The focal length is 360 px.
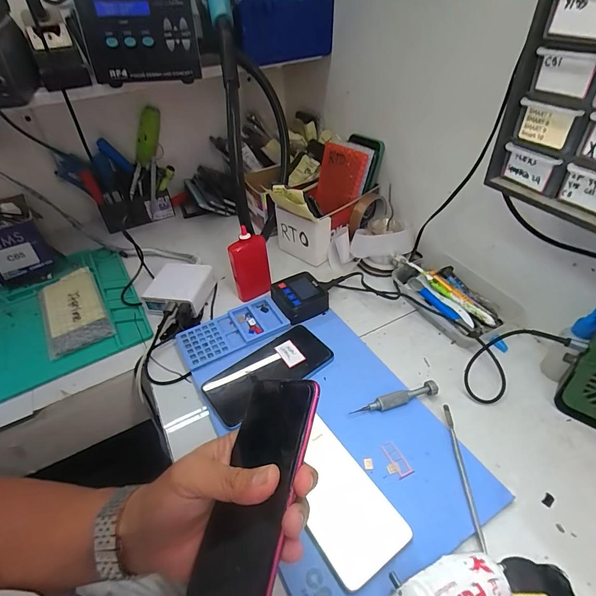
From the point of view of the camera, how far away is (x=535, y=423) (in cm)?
41.4

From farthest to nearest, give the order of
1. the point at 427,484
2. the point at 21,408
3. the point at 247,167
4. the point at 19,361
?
the point at 247,167 → the point at 19,361 → the point at 21,408 → the point at 427,484

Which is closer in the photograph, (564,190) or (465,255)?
(564,190)

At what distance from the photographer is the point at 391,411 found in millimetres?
421

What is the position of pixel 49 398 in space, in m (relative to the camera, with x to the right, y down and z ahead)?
(-0.322, 0.131, 0.470)

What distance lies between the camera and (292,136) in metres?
0.762

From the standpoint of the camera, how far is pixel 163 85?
557 mm

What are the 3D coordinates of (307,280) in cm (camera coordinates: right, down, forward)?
(1.5, -2.7, 55.7)

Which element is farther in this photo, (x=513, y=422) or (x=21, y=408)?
(x=21, y=408)

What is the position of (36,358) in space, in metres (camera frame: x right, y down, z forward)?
(-0.371, 0.086, 0.514)

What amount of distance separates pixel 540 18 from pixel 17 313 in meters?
0.751

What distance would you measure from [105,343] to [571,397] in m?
0.598

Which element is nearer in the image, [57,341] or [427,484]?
[427,484]

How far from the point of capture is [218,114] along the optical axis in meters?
0.762

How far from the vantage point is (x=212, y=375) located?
46.5 cm

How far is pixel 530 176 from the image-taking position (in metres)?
0.320

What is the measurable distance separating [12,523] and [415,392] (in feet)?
1.332

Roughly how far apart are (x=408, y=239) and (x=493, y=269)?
0.433 ft

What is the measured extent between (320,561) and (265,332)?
27.2 cm

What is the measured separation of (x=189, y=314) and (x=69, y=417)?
20.6 cm

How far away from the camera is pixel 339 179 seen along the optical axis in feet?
2.084

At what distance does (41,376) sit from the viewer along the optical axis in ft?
1.621

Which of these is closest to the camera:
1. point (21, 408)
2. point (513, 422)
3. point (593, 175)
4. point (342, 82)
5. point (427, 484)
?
point (593, 175)
